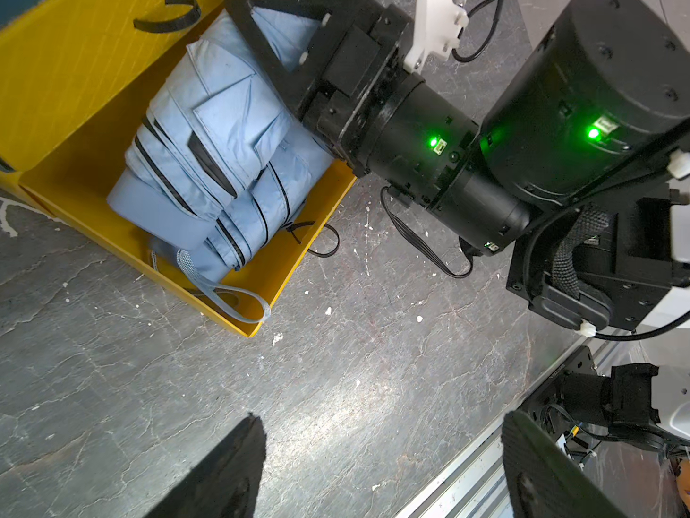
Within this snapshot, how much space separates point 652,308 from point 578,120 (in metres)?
0.11

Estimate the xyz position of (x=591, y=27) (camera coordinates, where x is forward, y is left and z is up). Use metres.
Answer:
(0.097, -0.083, 0.073)

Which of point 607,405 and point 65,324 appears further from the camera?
point 607,405

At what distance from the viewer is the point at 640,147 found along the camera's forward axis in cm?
10.5

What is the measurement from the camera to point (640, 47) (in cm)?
9.7

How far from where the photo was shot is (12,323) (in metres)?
0.22

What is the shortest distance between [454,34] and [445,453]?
37.1 cm

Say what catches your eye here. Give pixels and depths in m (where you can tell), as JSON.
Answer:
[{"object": "folded light-blue umbrella", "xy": [220, 167], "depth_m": 0.189}, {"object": "pulled-out yellow drawer", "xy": [79, 195]}]

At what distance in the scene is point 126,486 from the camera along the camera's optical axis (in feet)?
0.76

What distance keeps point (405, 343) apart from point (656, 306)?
22.9 cm

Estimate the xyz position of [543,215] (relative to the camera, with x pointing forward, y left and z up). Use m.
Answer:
(0.150, -0.101, 0.021)

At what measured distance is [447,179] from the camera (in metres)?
0.16

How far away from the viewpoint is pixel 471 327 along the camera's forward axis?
0.39 m

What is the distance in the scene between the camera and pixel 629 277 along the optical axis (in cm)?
13.7

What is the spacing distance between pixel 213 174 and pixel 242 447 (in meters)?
0.14

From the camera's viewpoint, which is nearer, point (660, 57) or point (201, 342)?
point (660, 57)

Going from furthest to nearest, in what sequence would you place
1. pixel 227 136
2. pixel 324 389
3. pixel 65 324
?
pixel 324 389, pixel 65 324, pixel 227 136

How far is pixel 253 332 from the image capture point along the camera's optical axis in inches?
8.36
